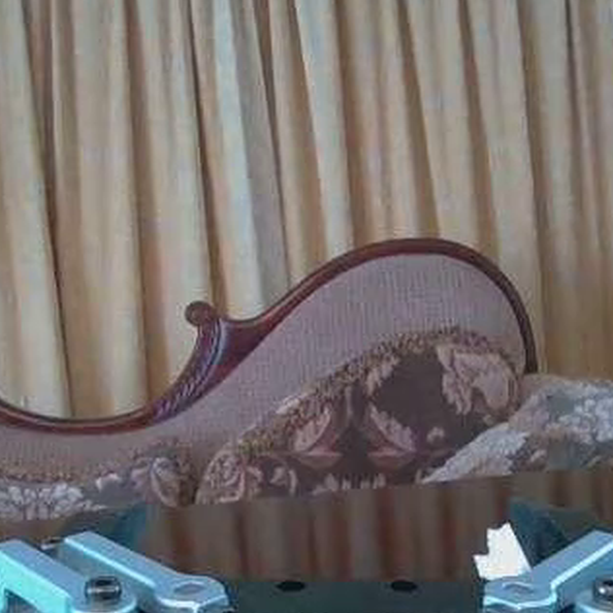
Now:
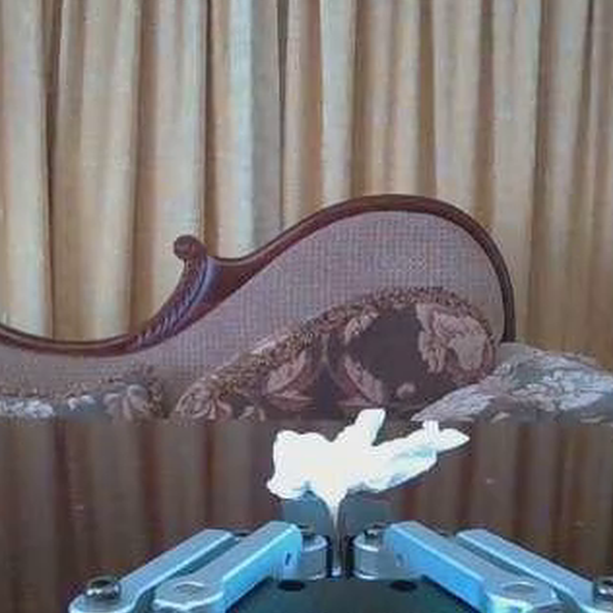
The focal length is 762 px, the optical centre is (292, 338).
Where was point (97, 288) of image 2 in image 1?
[112, 361]
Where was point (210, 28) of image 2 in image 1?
[198, 95]
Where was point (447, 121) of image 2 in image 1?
[441, 159]
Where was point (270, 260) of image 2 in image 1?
[283, 317]
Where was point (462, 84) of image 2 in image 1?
[452, 122]
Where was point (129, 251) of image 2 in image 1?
[139, 321]
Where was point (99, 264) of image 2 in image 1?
[112, 338]
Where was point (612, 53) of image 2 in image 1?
[596, 75]
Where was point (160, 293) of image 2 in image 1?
[175, 362]
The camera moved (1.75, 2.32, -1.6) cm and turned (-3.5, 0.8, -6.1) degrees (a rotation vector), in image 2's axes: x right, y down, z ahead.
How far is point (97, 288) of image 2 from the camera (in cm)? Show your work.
Match in image 1: (112, 361)
Lens distortion: small
Without the rotation = (112, 361) rotated by (3.5, -0.8, 6.1) degrees = (102, 295)
Shift in y = 295 - 288 = 7 px, too small to triangulate
Depth by eye ≈ 239.7 cm
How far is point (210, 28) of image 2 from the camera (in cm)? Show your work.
Match in image 1: (198, 95)
Lens distortion: small
Without the rotation = (198, 95) rotated by (3.5, -0.8, 6.1) degrees = (215, 33)
Shift in x = 215 - 210 = 5 px, too small to triangulate
Depth by eye ≈ 230.2 cm
